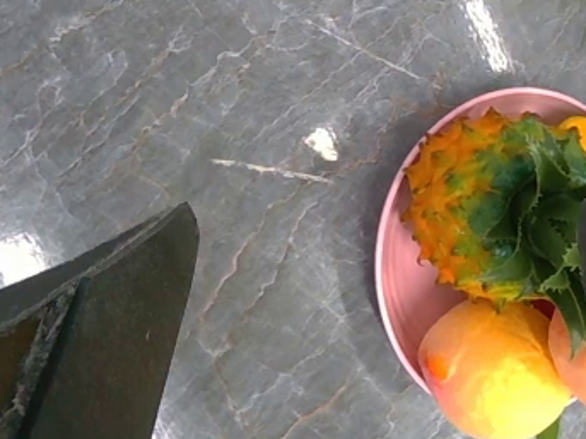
Determine the left-right offset of the round pink plate at <397, 279> from the fingertips. Answer: 0.2 inches to the right.
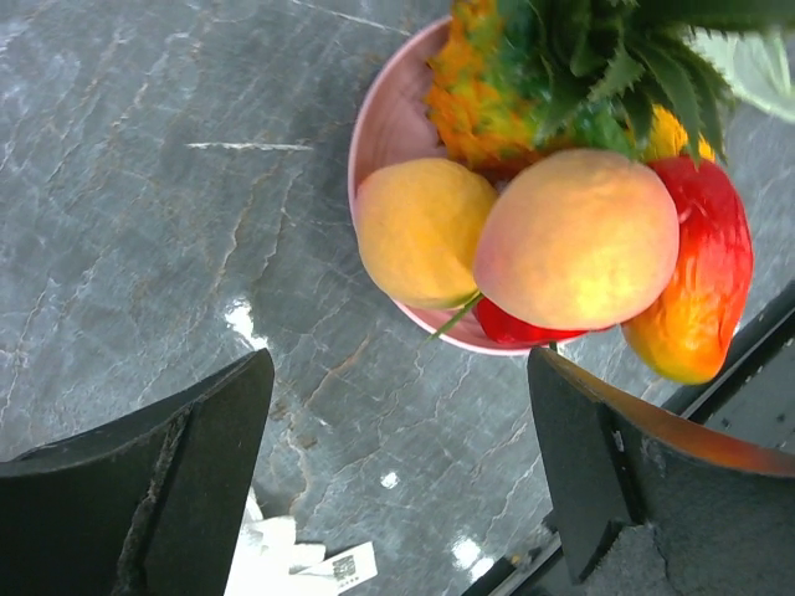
Determine the left-right offset of the plate at <373, 118> from the fingertips. Answer: 0.6 inches to the left.
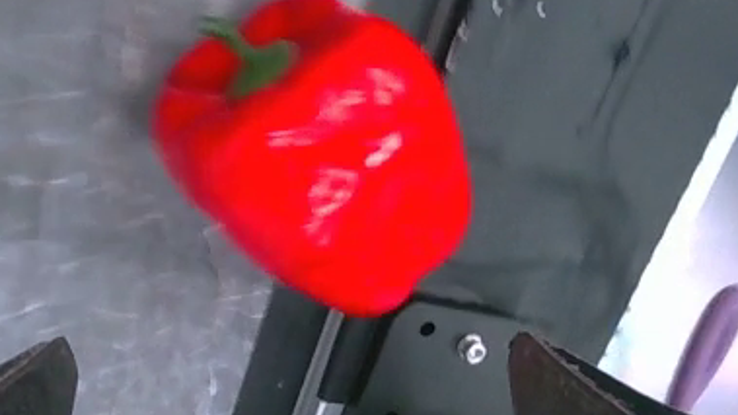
Determine the left-right offset of the black rail from the fingertips. Answer: 3.3 inches to the right.
